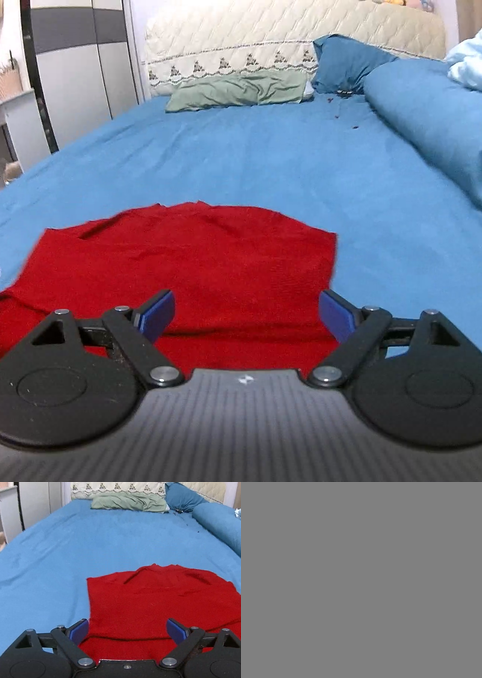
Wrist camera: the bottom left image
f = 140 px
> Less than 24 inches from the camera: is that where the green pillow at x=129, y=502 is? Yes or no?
no
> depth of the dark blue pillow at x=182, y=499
43.6 inches
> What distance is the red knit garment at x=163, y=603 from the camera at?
11.4 inches
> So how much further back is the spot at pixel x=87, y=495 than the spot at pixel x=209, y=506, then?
18.0 inches
